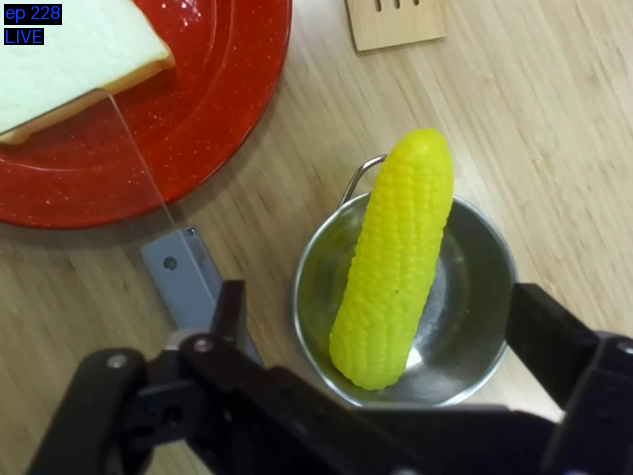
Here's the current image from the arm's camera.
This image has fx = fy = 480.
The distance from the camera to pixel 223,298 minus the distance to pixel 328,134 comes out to -6.2 in.
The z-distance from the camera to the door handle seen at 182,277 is 9.1 in.
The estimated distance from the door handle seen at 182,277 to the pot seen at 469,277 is 6.6 in.
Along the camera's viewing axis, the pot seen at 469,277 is 11.5 in out.
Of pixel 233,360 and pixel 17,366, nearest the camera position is pixel 233,360.
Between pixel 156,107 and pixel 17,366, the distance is 7.0 in.
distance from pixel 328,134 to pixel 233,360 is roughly 8.3 in
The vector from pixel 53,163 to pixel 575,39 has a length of 12.8 in.
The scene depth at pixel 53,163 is 10.7 in.
